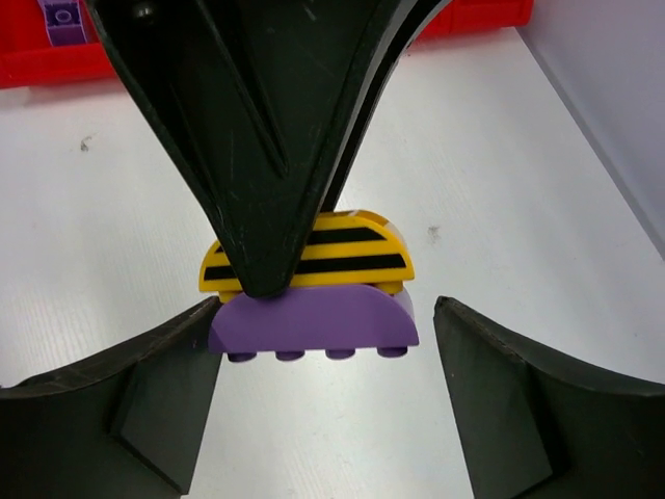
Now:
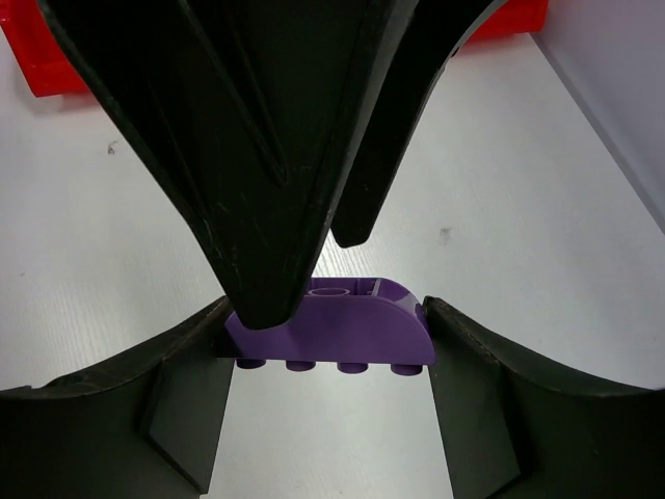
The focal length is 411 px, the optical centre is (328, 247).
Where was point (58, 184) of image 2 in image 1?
[27, 182]
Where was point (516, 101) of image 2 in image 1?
[503, 96]
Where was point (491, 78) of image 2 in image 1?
[478, 73]
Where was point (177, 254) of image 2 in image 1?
[157, 255]
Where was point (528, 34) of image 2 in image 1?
[513, 28]
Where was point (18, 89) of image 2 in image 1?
out of view
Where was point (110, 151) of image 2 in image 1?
[83, 148]
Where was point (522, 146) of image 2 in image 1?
[508, 142]
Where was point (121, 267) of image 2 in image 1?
[97, 270]
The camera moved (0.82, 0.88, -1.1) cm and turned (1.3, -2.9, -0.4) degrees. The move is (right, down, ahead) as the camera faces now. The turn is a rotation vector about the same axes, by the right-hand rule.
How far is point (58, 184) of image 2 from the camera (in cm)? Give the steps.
Same point in image 1: (27, 182)
Lens distortion: small
Corrected for the turn = (27, 182) rotated by (-1.3, 2.9, 0.4) degrees = (59, 192)
Disparity in y = 192 - 184 = 8 px, too small to triangulate
Depth ≈ 39.5 cm
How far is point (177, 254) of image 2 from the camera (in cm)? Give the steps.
Same point in image 1: (157, 255)
Lens distortion: small
Corrected for the turn = (157, 255) rotated by (-1.3, 2.9, 0.4) degrees = (181, 263)
Disparity in y = 263 - 254 = 9 px, too small to triangulate
Depth ≈ 38.6 cm
